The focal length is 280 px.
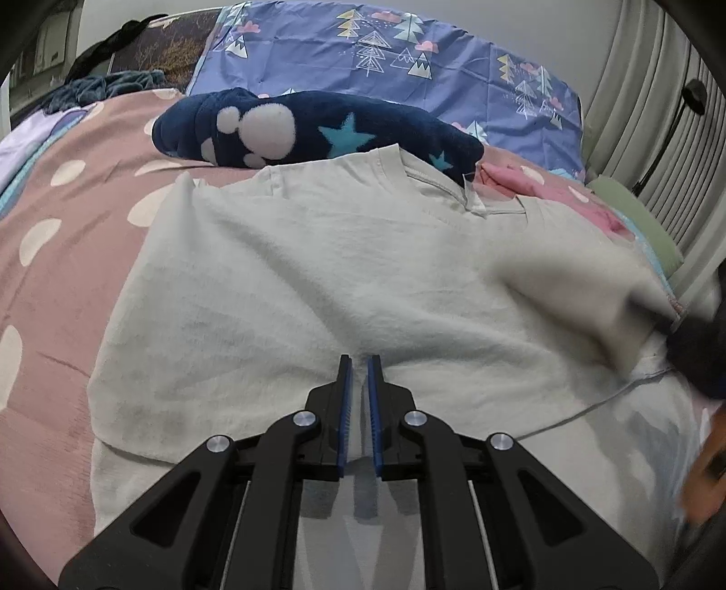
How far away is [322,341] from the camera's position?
0.388ft

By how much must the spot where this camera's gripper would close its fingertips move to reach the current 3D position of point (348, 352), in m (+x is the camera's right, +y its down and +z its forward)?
(-0.005, -0.010, -0.012)

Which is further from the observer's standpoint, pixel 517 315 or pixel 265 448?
pixel 517 315

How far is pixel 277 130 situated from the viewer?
0.23 metres

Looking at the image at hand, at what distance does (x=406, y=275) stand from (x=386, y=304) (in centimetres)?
2.8

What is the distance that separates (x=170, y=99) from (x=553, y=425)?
75.8 cm

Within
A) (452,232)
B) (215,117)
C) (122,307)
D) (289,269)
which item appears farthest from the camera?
(215,117)

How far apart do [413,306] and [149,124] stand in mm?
541

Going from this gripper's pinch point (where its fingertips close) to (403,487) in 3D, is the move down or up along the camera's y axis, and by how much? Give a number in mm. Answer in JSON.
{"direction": "down", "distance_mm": 35}

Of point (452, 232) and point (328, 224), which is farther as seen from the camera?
point (452, 232)

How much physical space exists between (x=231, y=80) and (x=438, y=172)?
74.3 cm

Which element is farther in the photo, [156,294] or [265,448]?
[156,294]

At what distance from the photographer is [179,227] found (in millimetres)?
124

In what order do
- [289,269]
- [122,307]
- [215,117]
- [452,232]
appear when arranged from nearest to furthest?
[122,307] < [289,269] < [452,232] < [215,117]

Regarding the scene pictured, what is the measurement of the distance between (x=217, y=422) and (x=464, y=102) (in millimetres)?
1012

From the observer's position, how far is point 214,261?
122 millimetres

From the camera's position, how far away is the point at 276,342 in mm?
109

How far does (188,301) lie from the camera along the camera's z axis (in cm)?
10.2

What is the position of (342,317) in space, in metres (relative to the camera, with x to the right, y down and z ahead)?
(-0.008, 0.010, 0.124)

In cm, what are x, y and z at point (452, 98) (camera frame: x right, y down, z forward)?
(30.1, -63.8, 70.7)

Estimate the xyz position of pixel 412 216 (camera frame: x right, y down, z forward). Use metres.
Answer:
(0.038, -0.056, 0.193)

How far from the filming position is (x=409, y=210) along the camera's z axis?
19.7 centimetres

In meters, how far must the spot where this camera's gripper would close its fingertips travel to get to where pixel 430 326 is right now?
0.04

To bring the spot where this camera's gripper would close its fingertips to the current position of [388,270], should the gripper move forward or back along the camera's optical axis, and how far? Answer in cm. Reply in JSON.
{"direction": "forward", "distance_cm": 2.1}

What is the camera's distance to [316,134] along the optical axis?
9.10 inches

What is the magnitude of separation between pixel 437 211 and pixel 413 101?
0.74 m

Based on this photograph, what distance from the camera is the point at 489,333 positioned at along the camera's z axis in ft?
0.44
